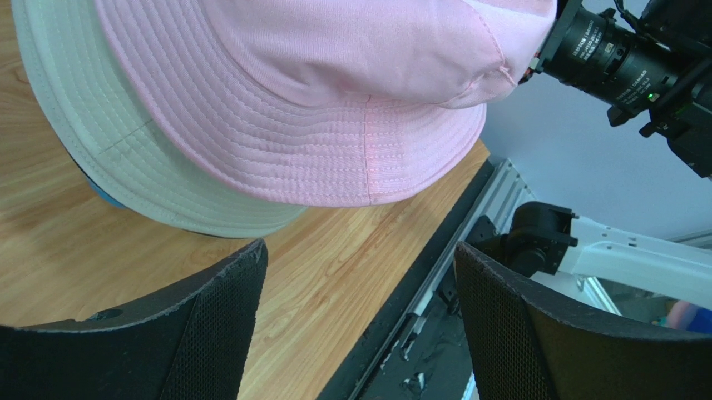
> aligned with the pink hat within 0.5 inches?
No
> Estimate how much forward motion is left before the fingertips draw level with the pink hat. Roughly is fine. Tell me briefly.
That'd be 3 inches.
